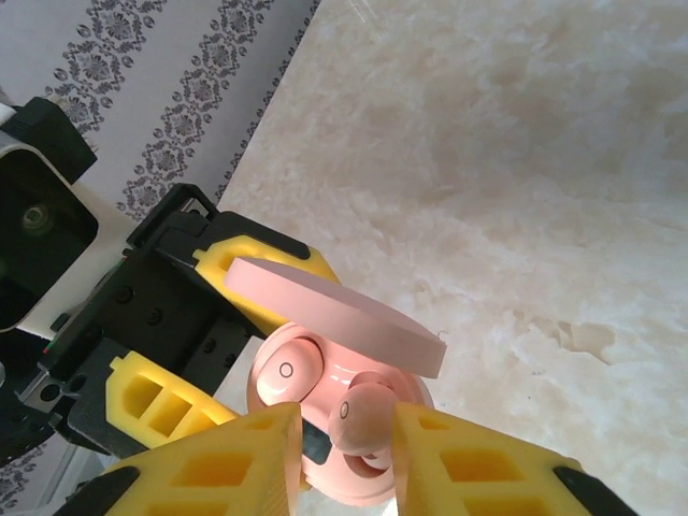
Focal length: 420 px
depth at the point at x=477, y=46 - 46.4 cm
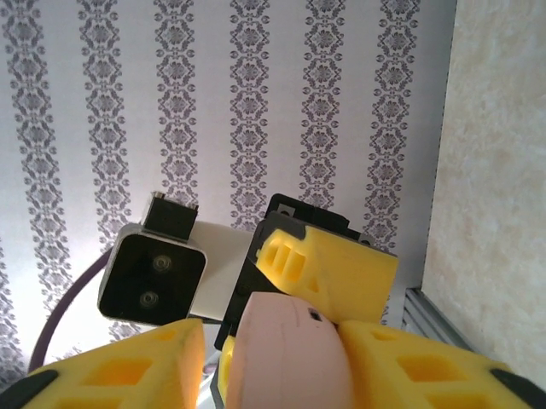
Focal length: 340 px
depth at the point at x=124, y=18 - 59.7 cm
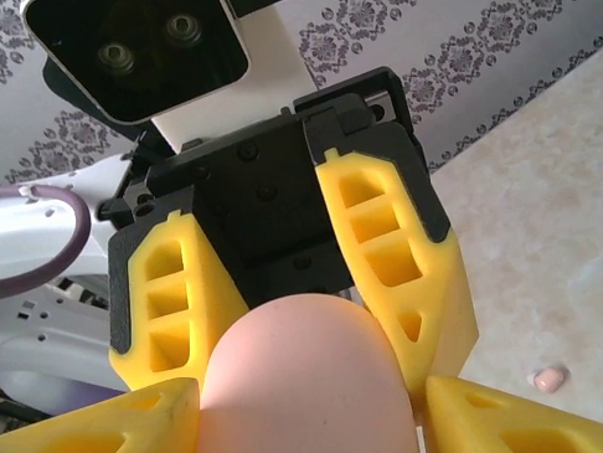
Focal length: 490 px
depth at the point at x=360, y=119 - 13.9 cm
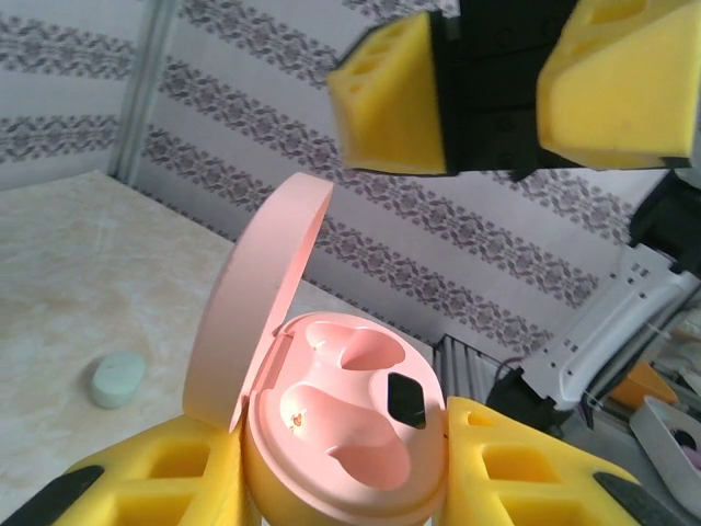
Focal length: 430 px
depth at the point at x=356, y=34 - 70.4 cm
